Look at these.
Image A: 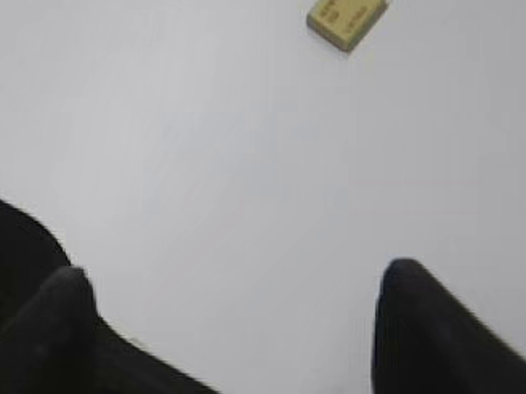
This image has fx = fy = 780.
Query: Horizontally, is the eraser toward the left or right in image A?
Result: Right
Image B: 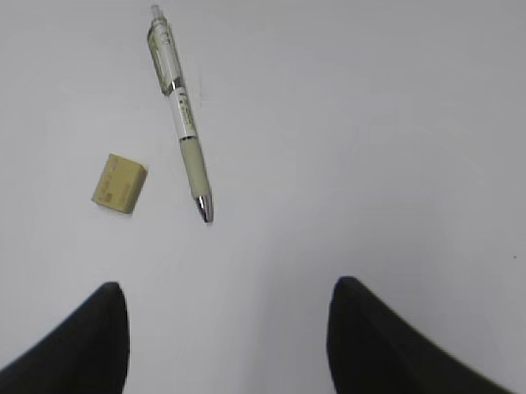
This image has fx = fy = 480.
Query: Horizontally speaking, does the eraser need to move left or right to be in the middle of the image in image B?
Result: Right
